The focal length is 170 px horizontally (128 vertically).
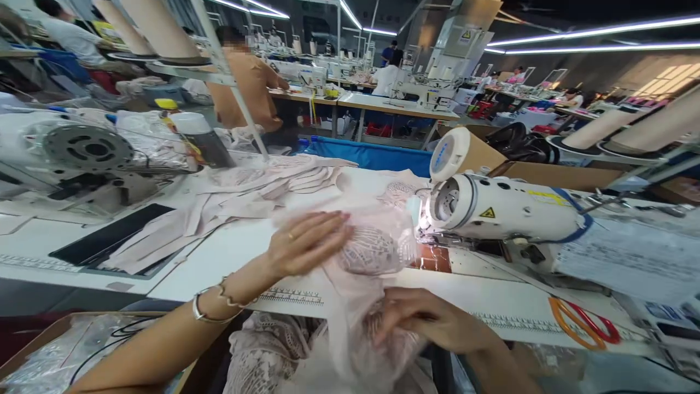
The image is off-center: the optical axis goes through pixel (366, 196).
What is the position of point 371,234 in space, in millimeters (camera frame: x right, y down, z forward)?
(6, 64, 221)

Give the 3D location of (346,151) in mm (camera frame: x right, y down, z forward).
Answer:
(-94, -293, 837)

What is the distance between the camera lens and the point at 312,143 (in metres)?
0.789

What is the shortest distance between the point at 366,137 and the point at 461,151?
83.70 inches

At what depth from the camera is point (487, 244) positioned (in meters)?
0.432

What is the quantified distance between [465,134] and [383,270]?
263mm

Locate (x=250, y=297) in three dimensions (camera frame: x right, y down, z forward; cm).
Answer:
(-15.1, 17.4, 22.4)

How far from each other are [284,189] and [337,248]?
0.364 m

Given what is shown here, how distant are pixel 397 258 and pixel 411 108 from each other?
172.4cm

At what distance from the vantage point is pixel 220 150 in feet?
1.540

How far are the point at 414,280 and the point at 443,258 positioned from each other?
9.7cm

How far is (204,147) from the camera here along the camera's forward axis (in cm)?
43.8

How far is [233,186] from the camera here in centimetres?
40.5

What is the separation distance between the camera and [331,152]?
32.84 inches

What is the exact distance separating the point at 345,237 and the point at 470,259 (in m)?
0.359

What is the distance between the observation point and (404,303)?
0.193 m

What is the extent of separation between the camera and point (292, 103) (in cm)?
150.7

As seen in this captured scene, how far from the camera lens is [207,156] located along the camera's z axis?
0.463m
